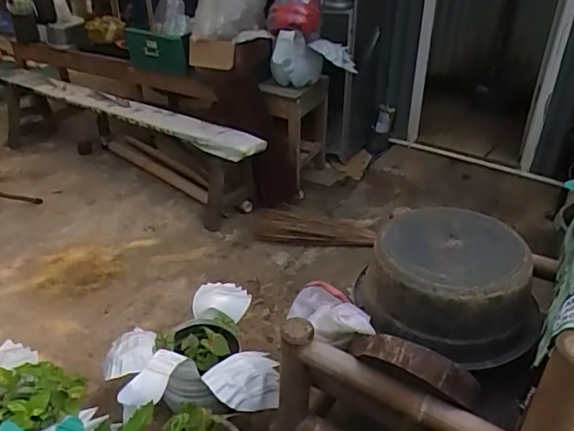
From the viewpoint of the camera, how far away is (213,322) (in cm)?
147.8

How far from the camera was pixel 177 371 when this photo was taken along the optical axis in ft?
4.30

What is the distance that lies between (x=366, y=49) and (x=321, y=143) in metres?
0.50

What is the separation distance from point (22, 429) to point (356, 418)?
780 millimetres

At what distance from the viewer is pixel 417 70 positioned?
248.5cm

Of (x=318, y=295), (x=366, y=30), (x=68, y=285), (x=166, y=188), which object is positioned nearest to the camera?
(x=318, y=295)

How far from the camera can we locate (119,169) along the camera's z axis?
272.3cm

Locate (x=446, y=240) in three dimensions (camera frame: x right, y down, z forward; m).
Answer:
(0.357, 0.055, 1.124)

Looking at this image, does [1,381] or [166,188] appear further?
[166,188]

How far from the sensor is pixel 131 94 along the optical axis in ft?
8.24

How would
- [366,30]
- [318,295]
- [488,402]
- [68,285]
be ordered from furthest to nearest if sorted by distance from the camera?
[366,30], [68,285], [318,295], [488,402]

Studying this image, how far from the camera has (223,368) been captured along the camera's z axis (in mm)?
1294

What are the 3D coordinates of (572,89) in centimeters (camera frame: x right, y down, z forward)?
(131.4, -57.9, 231.2)

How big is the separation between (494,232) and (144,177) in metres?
1.95

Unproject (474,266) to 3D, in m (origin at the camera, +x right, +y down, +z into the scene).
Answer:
(0.389, 0.106, 1.046)

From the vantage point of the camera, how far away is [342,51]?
206.9 centimetres

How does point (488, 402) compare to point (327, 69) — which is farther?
point (327, 69)

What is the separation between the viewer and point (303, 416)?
1.21m

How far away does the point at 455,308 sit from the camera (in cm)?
100.0

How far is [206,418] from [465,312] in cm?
68.6

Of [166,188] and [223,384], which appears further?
[166,188]

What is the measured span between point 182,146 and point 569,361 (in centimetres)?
196.5

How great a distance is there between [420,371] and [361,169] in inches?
75.82
